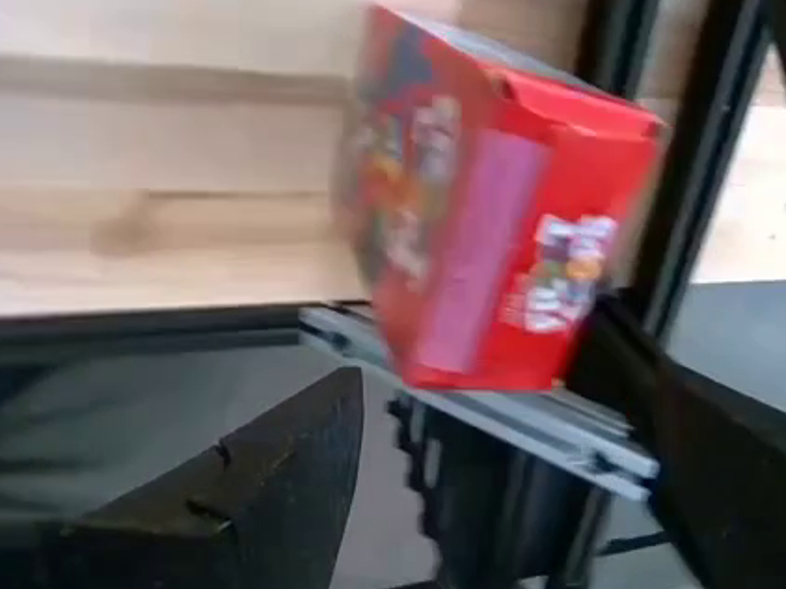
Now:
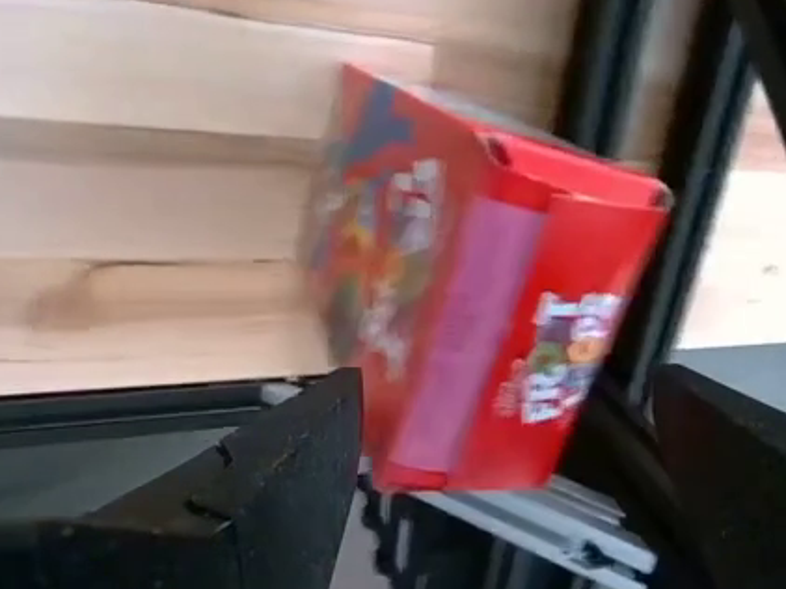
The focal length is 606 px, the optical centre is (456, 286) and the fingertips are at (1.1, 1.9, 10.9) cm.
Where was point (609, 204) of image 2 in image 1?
[608, 136]
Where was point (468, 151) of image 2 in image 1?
[479, 89]
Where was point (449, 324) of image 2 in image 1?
[462, 245]
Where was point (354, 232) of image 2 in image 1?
[383, 163]
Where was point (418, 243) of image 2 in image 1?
[437, 173]
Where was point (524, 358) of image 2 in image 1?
[527, 273]
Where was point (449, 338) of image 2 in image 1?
[462, 257]
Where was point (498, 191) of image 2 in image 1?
[506, 125]
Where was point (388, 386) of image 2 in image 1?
[411, 299]
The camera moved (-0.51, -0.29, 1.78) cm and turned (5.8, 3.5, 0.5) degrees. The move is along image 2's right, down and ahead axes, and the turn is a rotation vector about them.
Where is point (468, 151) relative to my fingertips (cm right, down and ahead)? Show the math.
Same point in image 1: (479, 89)
Lens distortion: small
Without the rotation = (479, 89) rotated by (-5.8, -3.5, -0.5) degrees = (440, 155)
Shift in x = 440 − 468 = -28 px
Pixels from centre = 440 − 456 = -16 px
Depth = (focal length × move right − pixels from centre × move ahead) ÷ shift = (606 × (-0.51) − (-16) × 1.78) ÷ (-28) = (-309.06 − (-28.48)) ÷ (-28) = -280.58 ÷ (-28) = 10.0 cm
Right of the camera = (x − centre x) × depth ÷ focal length = (468 − 456) × 10.0 ÷ 606 = 0.2 cm
Down from the camera = (y − centre y) × depth ÷ focal length = (151 − 286) × 10.0 ÷ 606 = -2.2 cm
From the fingertips = (right, down, depth) − fingertips = (0.2, -2.2, 10.0) − (1.1, 1.9, 10.9) = (-0.9, -4.1, -0.9) cm
Would the fingertips close on that exact spot? no
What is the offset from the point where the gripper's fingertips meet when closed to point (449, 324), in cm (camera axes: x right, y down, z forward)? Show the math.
Same point in image 1: (462, 245)
Lens distortion: small
Without the rotation = (462, 245) rotated by (-5.8, -3.5, -0.5) degrees = (425, 307)
Shift in x = 425 − 449 = -24 px
Pixels from centre = 425 − 456 = -31 px
Depth = (focal length × move right − pixels from centre × move ahead) ÷ shift = (606 × (-0.51) − (-31) × 1.78) ÷ (-24) = (-309.06 − (-55.18)) ÷ (-24) = -253.88 ÷ (-24) = 10.6 cm
Right of the camera = (x − centre x) × depth ÷ focal length = (449 − 456) × 10.6 ÷ 606 = -0.1 cm
Down from the camera = (y − centre y) × depth ÷ focal length = (324 − 286) × 10.6 ÷ 606 = 0.7 cm
From the fingertips = (right, down, depth) − fingertips = (-0.1, 0.7, 10.6) − (1.1, 1.9, 10.9) = (-1.2, -1.2, -0.3) cm
Would the fingertips close on that exact spot? maybe
